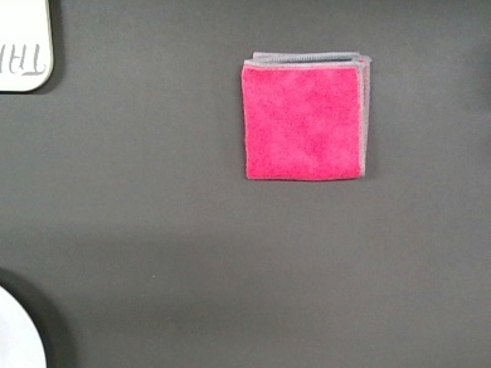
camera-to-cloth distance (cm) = 48.2
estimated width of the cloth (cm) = 12.3
